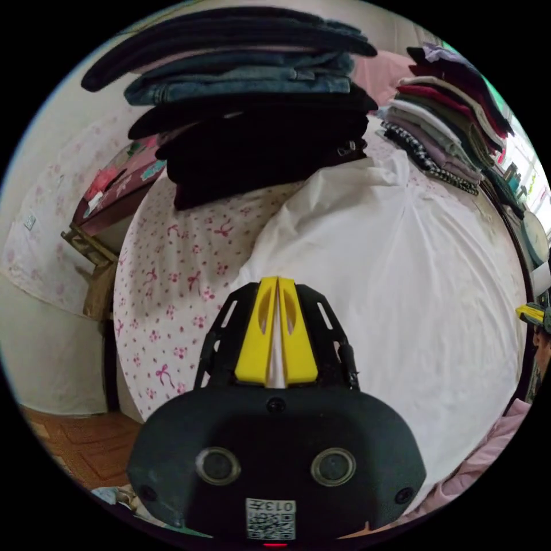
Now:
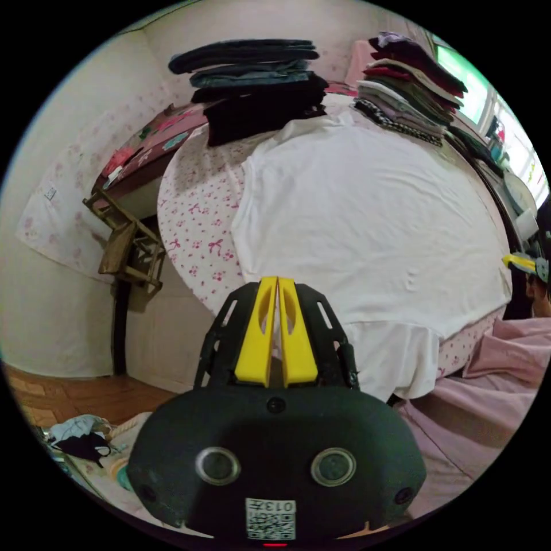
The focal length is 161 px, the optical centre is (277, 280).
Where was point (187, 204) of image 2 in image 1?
[152, 355]
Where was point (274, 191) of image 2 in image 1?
hidden
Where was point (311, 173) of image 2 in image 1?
[363, 326]
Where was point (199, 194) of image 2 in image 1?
[166, 343]
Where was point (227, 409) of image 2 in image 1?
on the gripper
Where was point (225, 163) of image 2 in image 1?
[202, 266]
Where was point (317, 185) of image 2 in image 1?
[371, 360]
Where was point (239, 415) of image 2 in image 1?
on the gripper
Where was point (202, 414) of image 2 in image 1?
on the gripper
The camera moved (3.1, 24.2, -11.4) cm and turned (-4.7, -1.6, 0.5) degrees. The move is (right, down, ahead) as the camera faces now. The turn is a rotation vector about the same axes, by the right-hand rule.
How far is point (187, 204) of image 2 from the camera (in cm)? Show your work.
Same point in image 1: (152, 355)
Lens distortion: too large to triangulate
Depth ≈ 28.1 cm
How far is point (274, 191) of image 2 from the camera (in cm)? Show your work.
Same point in image 1: hidden, so can't triangulate
Depth ≈ 25.9 cm
